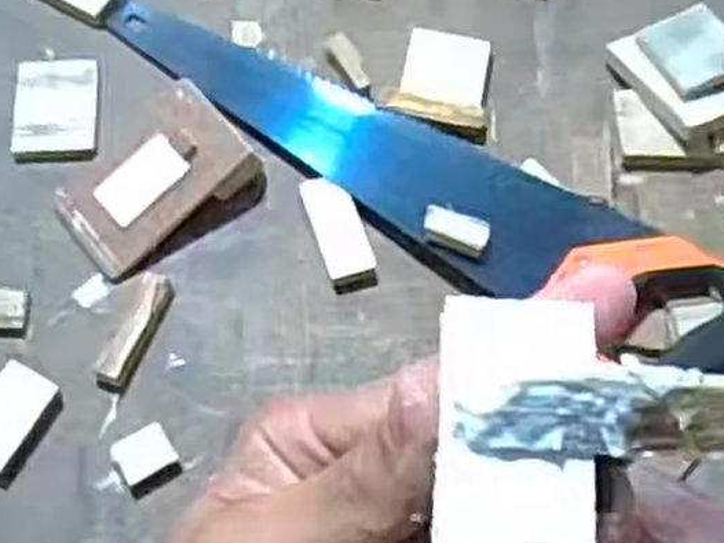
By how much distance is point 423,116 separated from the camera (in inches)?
32.17

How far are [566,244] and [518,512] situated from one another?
22.74 inches

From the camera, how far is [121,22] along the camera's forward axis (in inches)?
32.75

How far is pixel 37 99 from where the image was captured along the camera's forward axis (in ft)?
2.64

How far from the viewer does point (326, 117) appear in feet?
2.65

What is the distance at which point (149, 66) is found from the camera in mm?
803

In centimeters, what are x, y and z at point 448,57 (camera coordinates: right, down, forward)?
(6.5, -16.4, 83.4)

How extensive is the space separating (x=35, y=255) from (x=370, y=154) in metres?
0.25

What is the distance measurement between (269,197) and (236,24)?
0.516ft

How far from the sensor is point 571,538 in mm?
193

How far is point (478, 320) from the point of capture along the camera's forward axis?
208 millimetres

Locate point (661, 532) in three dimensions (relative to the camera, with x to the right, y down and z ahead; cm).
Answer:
(18.6, 16.2, 69.4)

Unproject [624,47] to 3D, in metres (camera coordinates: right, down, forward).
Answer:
(0.199, -0.171, 0.836)

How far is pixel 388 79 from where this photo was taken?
830 millimetres

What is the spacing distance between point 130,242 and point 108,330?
0.06m

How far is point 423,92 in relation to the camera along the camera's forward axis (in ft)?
2.70

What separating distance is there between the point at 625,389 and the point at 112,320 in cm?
58.8
